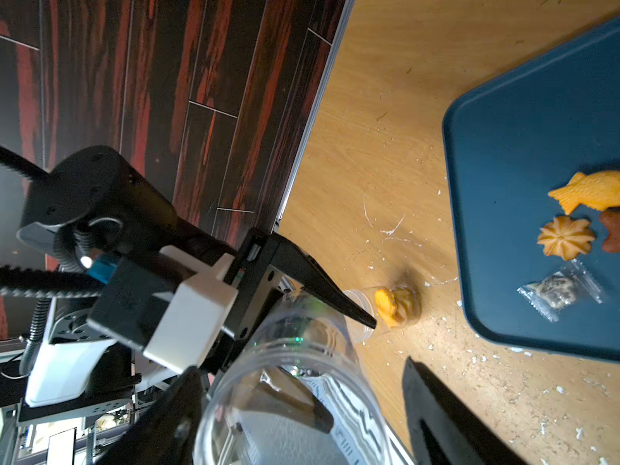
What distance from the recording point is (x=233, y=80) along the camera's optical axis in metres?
0.568

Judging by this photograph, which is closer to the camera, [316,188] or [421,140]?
[421,140]

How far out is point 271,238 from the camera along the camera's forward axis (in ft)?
0.547

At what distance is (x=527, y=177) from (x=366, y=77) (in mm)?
327

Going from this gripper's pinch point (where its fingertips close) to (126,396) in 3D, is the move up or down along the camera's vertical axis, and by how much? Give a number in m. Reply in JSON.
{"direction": "down", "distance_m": 0.143}

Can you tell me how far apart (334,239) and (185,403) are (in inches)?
19.01

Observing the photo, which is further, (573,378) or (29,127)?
(29,127)

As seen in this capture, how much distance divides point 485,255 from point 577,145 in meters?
0.140

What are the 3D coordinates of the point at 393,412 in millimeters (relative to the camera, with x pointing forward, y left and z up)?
(438, -136, -276)

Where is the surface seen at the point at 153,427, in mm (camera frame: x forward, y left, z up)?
(68, 42, -49)

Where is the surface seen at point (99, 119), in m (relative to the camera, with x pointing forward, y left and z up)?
(0.476, 0.402, 0.200)

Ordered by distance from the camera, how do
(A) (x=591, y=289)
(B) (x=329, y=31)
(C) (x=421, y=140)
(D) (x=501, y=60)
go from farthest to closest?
(B) (x=329, y=31) → (C) (x=421, y=140) → (D) (x=501, y=60) → (A) (x=591, y=289)

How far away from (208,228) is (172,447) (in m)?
0.677

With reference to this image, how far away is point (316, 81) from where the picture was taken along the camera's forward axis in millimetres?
665

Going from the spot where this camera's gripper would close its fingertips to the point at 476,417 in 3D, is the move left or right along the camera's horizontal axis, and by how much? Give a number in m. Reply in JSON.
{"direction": "right", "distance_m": 0.048}

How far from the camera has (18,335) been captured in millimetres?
584

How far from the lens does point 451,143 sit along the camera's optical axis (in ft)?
1.255

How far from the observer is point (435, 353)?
391 mm

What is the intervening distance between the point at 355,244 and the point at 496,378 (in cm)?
27.3

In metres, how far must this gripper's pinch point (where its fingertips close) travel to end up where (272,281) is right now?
0.083

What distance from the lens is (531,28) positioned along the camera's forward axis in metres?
0.320

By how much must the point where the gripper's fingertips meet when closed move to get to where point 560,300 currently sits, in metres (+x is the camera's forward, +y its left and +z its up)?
(0.187, -0.263, -0.016)

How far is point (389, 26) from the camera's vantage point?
1.557ft

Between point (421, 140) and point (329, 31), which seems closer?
point (421, 140)

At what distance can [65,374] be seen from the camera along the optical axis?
26.8 cm

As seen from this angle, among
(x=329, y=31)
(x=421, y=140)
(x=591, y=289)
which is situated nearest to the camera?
(x=591, y=289)

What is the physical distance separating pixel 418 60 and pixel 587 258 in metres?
0.340
